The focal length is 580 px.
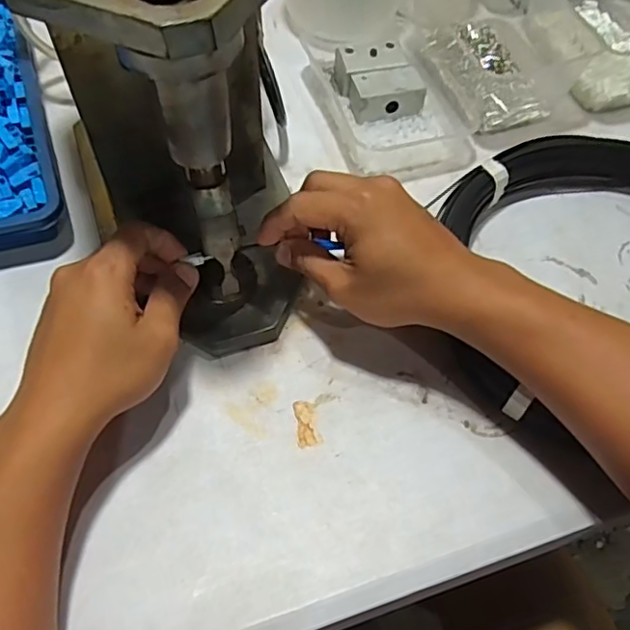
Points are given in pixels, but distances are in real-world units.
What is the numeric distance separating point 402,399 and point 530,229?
20.1 cm

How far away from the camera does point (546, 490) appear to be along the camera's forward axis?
352 millimetres

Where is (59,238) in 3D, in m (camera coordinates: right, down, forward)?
(-0.199, -0.057, 0.462)

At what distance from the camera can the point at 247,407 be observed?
0.39 m

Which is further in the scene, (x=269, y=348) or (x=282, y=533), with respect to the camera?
(x=269, y=348)

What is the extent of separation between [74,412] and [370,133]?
376 millimetres

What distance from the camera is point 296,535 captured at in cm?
33.6

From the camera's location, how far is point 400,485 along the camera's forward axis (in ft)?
1.16

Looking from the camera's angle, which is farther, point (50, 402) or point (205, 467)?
point (205, 467)

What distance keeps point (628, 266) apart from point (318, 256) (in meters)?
0.26

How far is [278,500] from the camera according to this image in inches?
13.73

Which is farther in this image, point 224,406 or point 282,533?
point 224,406

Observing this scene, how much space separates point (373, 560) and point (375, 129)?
387 millimetres

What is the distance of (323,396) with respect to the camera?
39.2cm

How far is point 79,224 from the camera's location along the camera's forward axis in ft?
1.55

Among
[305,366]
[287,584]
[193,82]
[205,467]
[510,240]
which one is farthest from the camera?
[510,240]

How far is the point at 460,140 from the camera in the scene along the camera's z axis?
55.1cm

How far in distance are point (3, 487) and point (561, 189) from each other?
478mm

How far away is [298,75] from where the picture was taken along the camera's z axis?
593 mm

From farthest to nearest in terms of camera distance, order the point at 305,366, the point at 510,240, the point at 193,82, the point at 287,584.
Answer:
the point at 510,240 > the point at 305,366 > the point at 287,584 > the point at 193,82

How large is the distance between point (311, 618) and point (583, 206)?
1.317ft

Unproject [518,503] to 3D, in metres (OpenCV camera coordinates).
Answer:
(0.126, 0.118, 0.348)

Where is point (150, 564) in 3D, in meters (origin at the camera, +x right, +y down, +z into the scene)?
(-0.095, 0.145, 0.324)
